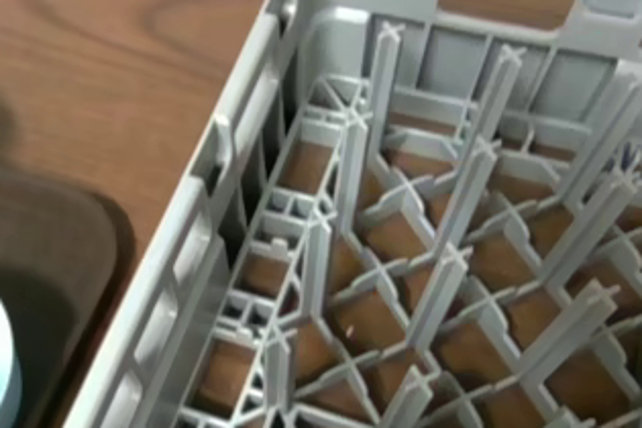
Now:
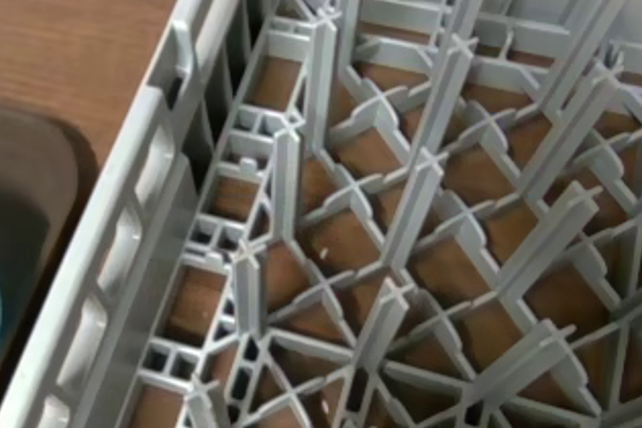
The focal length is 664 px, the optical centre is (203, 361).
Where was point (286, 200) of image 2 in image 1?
[316, 283]
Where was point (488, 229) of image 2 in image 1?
[510, 315]
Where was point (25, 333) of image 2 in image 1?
[62, 405]
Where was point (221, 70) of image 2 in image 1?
[256, 155]
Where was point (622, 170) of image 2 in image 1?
[641, 262]
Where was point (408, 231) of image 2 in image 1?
[433, 316]
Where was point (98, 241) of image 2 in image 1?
[138, 320]
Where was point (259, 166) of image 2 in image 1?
[290, 246]
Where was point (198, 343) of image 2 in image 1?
[226, 415]
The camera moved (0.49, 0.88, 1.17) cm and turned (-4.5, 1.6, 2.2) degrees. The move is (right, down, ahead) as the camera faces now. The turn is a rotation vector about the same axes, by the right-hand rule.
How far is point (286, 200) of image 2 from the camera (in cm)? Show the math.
In image 1: (316, 283)
Lens distortion: small
With the camera's turn undone = (316, 283) rotated by (4.5, -1.6, -2.2) degrees = (294, 226)
Shift in y = 226 − 200 = 26 px
Pixels from centre = 226 − 361 = -135 px
Depth = (focal length × move down − pixels from centre × move ahead) ÷ shift = (664 × 0.88 − (-135) × 1.17) ÷ 26 = (584.32 − (-157.95)) ÷ 26 = 742.27 ÷ 26 = 28.5 cm
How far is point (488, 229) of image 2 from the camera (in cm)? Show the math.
In image 1: (510, 315)
Lens distortion: small
With the camera's turn undone = (510, 315) rotated by (4.5, -1.6, -2.2) degrees = (487, 252)
Shift in y = 252 − 229 = 23 px
Pixels from centre = 252 − 361 = -109 px
Depth = (focal length × move down − pixels from centre × move ahead) ÷ shift = (664 × 0.88 − (-109) × 1.17) ÷ 23 = (584.32 − (-127.53)) ÷ 23 = 711.85 ÷ 23 = 30.9 cm
